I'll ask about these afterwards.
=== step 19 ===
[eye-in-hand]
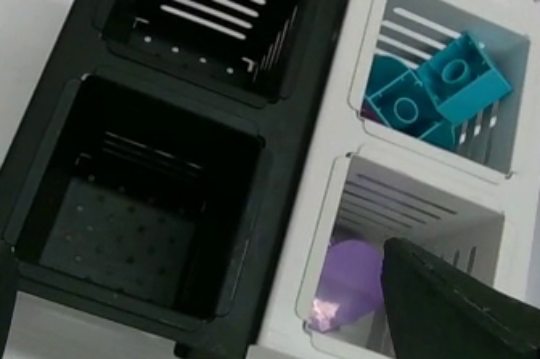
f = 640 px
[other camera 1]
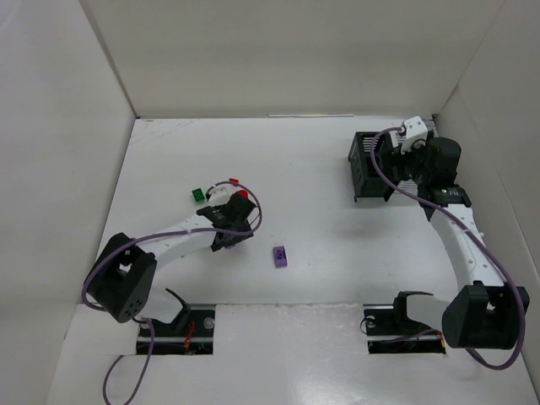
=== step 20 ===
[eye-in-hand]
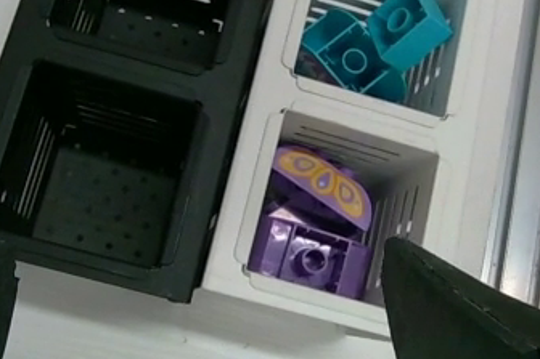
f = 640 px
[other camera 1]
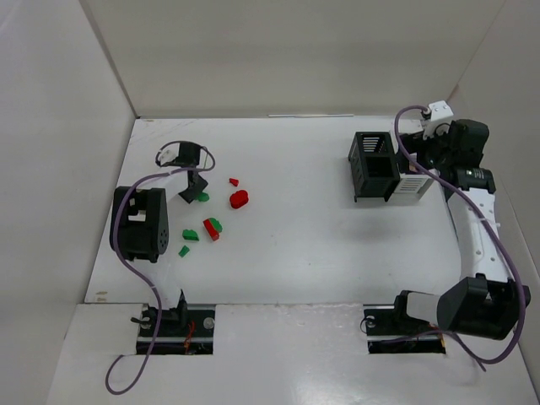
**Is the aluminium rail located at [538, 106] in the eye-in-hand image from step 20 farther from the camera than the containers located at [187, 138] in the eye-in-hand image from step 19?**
yes

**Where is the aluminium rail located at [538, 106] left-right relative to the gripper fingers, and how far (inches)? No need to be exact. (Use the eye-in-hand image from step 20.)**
10 inches right

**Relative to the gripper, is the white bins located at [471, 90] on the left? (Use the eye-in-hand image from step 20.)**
no

